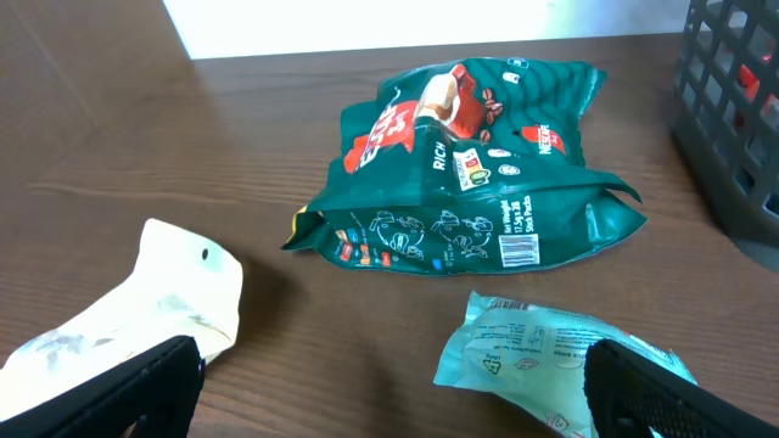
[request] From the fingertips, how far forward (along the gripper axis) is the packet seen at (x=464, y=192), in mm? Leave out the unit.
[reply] 143
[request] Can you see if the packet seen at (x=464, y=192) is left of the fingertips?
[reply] no
